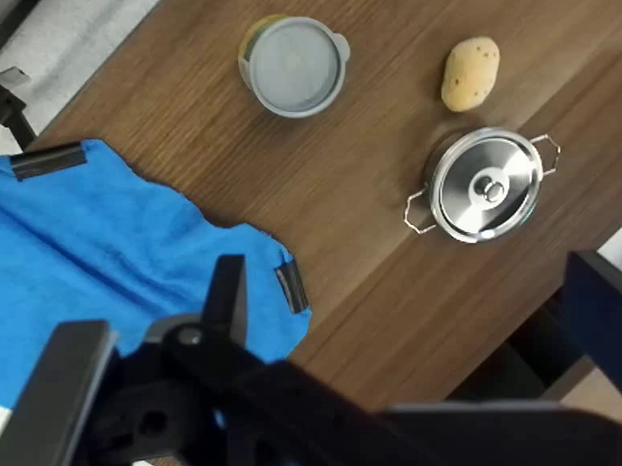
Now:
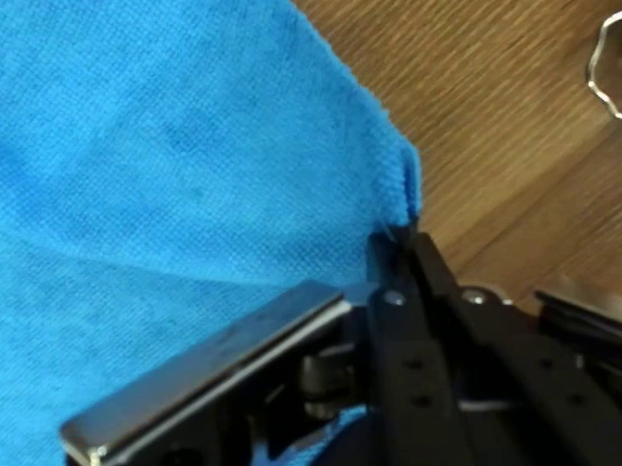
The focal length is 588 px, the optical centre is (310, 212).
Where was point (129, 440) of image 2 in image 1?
on the gripper
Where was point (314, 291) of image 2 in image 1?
moved
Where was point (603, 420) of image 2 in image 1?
on the gripper
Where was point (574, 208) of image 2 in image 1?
[404, 271]
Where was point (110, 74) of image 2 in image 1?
[197, 246]
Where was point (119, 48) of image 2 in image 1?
[200, 235]
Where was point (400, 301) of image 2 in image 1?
on the gripper
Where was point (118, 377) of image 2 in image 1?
hidden
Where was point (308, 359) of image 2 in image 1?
on the gripper
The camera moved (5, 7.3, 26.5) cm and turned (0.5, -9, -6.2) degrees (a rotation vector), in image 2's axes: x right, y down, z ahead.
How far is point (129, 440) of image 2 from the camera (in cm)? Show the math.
Same point in image 1: it moves with the camera, so can't triangulate
Estimated depth ≈ 8.5 cm
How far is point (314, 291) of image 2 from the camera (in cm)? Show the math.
Same point in image 1: it moved, so can't triangulate
Estimated depth ≈ 12.6 cm
